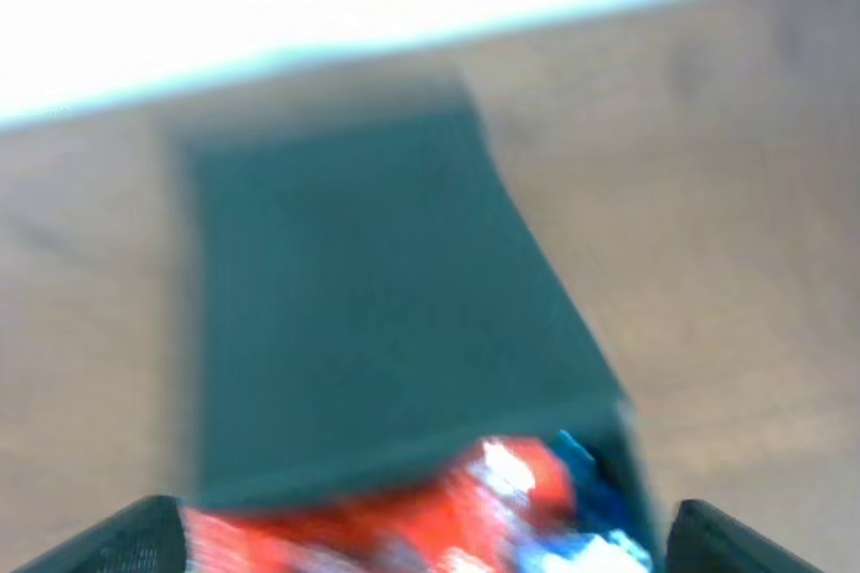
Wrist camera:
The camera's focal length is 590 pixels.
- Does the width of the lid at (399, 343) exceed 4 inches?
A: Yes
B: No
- A
